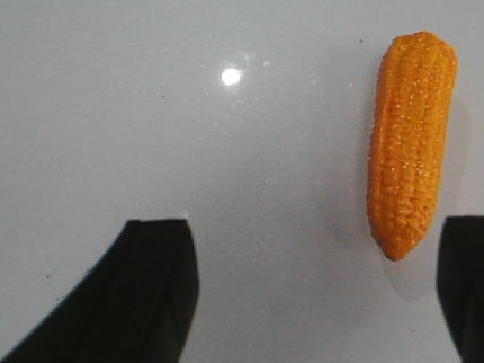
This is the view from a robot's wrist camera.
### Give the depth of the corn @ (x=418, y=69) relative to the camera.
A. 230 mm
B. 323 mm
B. 323 mm

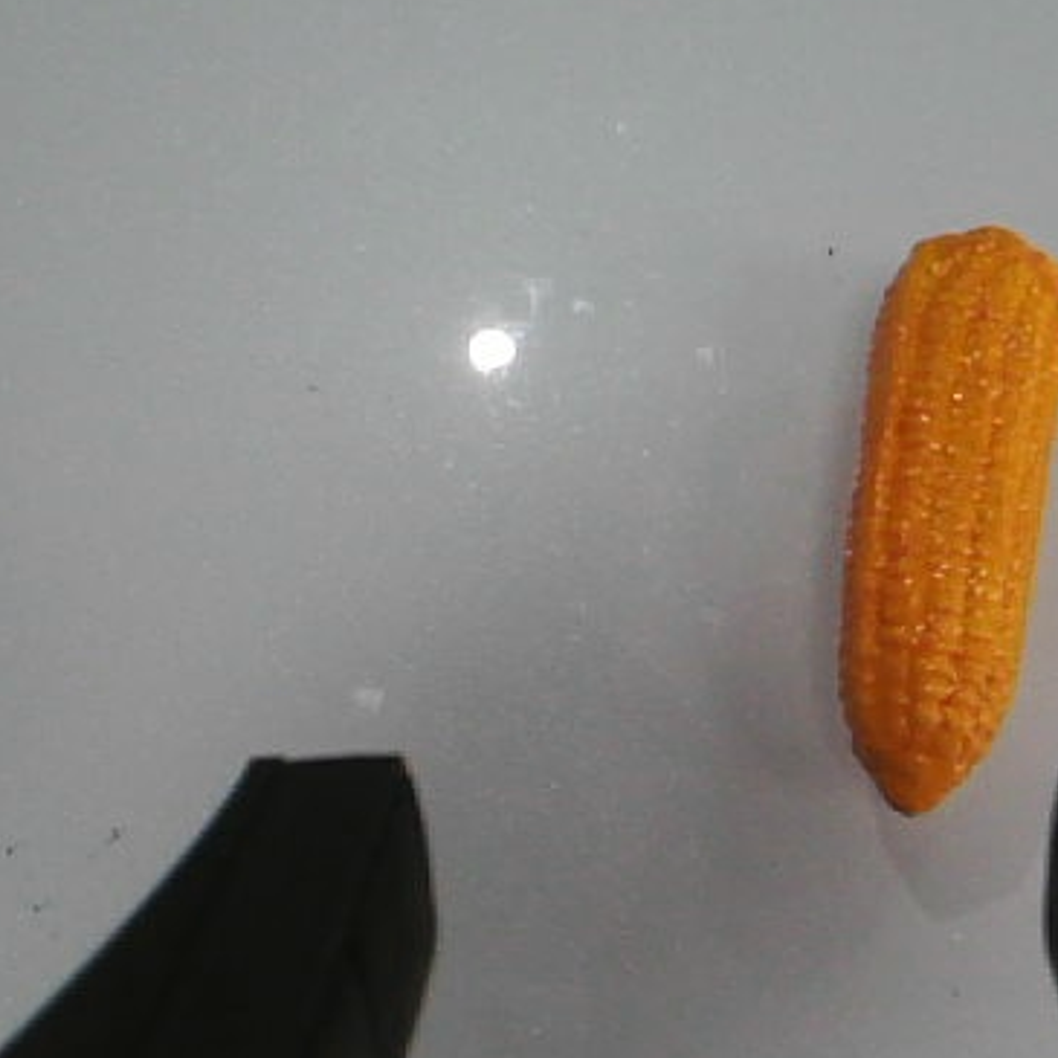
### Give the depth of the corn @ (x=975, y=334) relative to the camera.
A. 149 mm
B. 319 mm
B. 319 mm

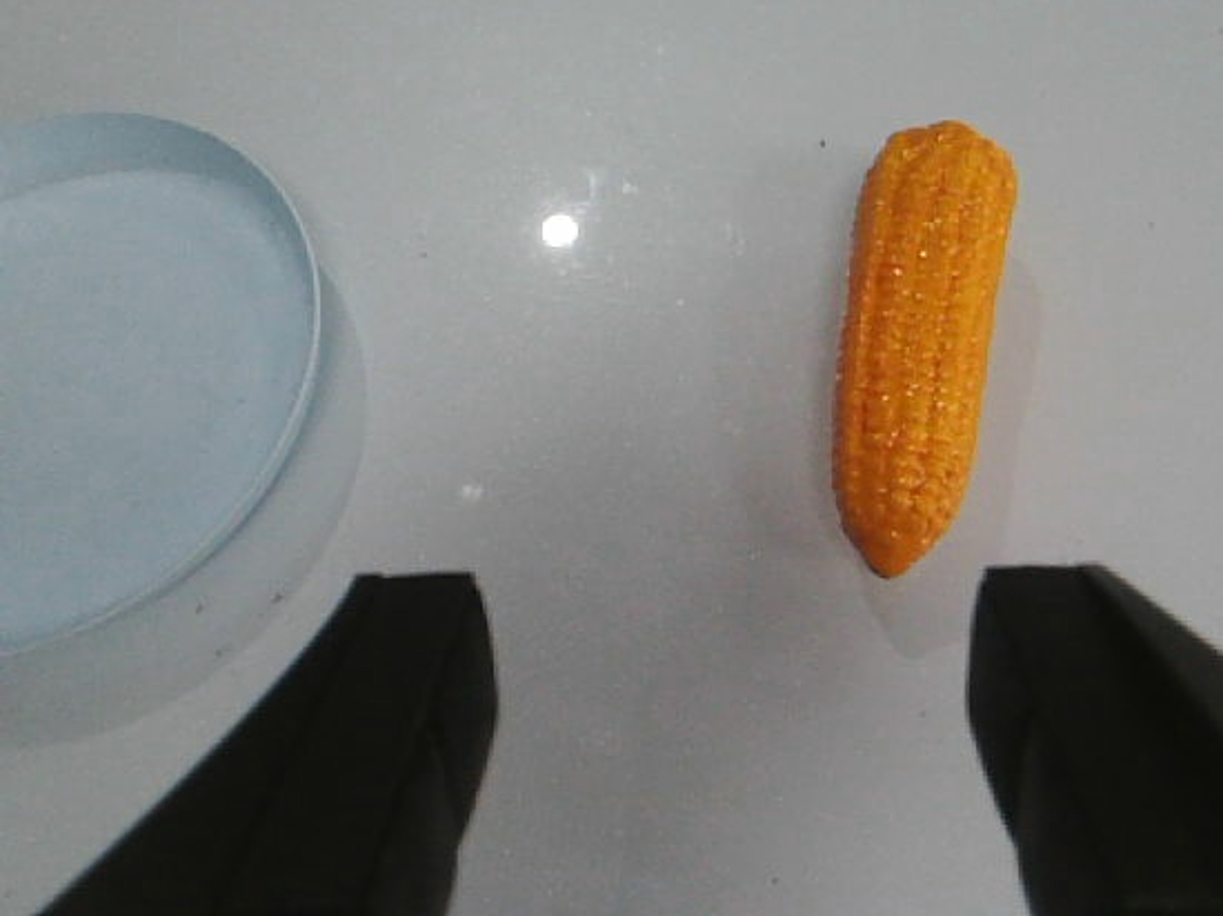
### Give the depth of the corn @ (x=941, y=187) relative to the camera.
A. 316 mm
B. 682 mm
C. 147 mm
A. 316 mm

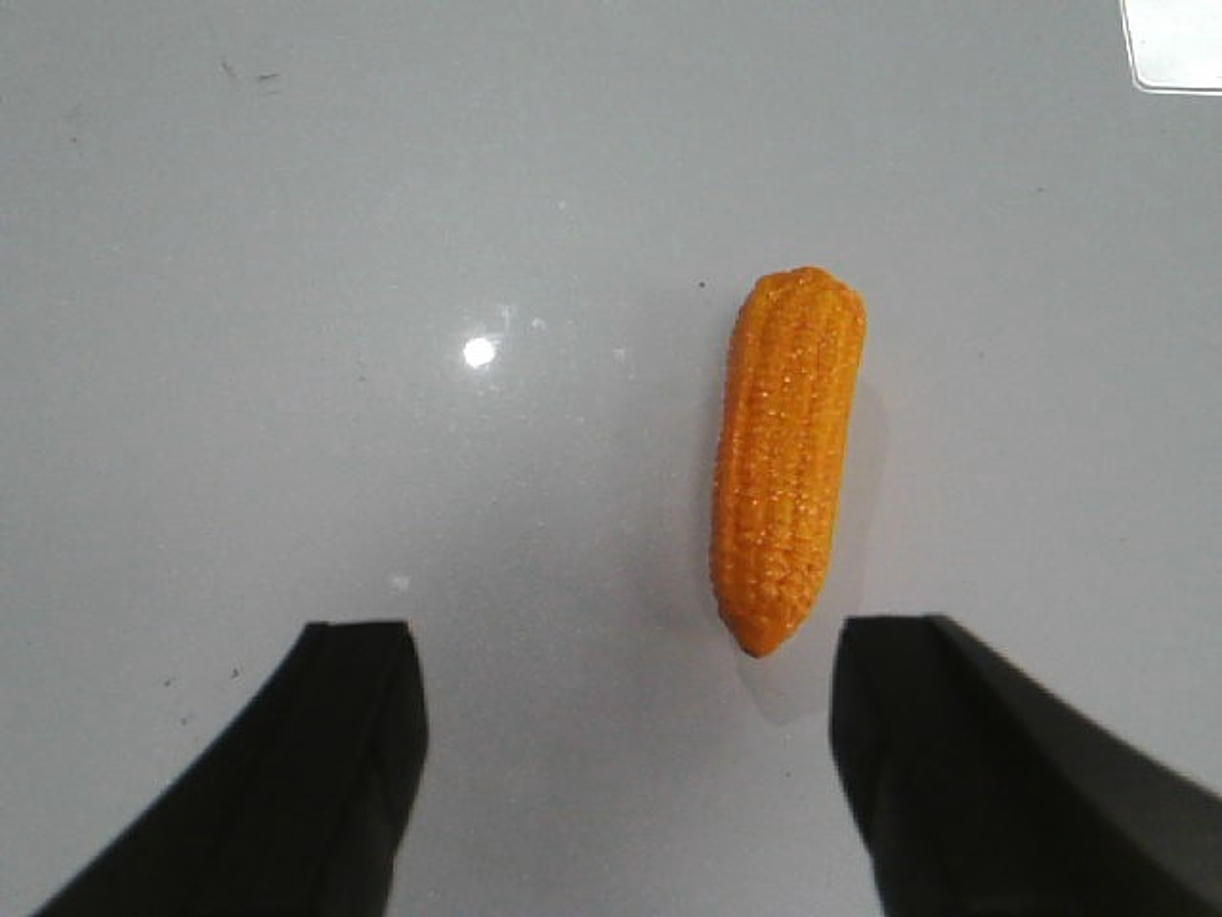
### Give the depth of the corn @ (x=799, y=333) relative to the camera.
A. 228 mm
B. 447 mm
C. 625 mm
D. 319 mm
D. 319 mm

